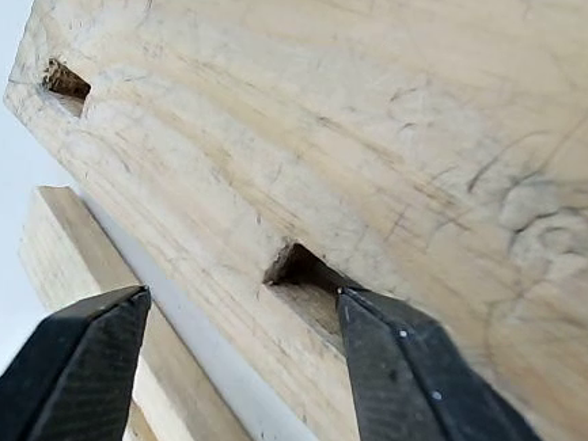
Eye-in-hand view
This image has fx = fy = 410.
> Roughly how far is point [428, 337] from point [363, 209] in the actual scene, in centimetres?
The 3D distance between point [428, 337] and point [363, 209] comes to 3.5 cm.
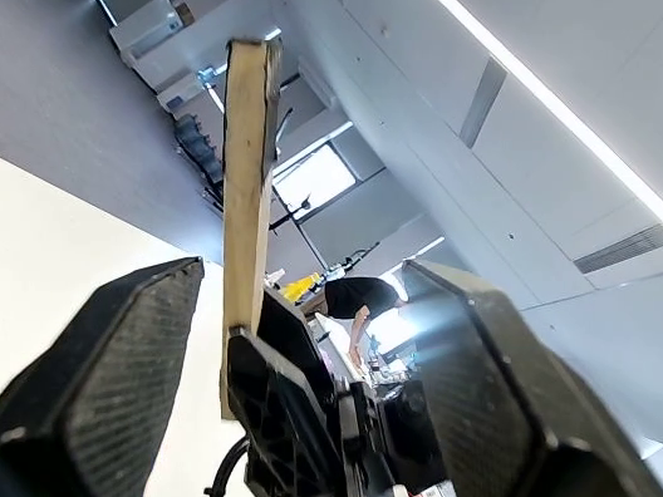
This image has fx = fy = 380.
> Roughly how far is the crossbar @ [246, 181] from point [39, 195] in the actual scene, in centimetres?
The 3D distance between the crossbar @ [246, 181] and point [39, 195] comes to 48.5 cm.
